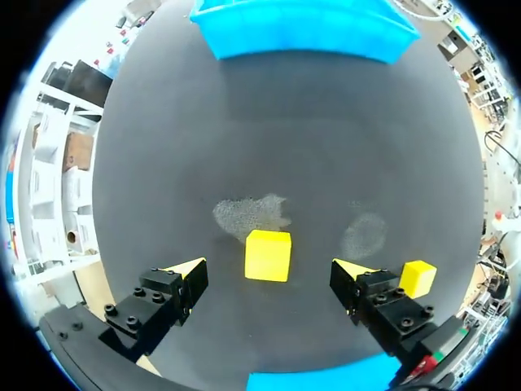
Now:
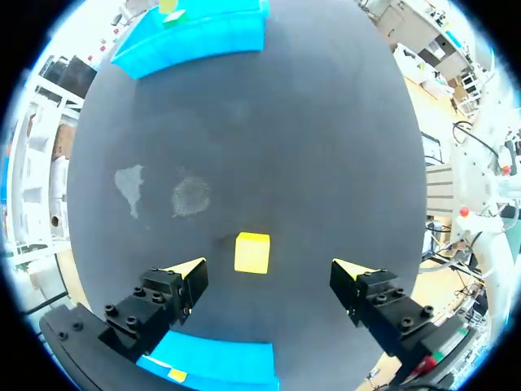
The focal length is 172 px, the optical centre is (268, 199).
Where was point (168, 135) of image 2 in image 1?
[327, 154]
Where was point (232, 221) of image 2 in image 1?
[400, 256]
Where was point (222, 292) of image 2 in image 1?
hidden
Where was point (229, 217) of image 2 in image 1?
[398, 252]
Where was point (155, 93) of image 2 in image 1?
[274, 83]
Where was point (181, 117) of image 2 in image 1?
[339, 131]
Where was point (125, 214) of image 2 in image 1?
hidden
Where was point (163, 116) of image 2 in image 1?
[307, 123]
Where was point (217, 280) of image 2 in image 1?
hidden
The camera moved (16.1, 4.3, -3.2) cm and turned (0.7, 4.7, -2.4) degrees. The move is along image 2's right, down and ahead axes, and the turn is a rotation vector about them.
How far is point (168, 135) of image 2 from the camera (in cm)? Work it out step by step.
In image 1: (327, 154)
Lens distortion: too large to triangulate
Estimated depth ≈ 17.2 cm
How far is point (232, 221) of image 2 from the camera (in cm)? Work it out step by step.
In image 1: (400, 256)
Lens distortion: too large to triangulate
Estimated depth ≈ 17.4 cm
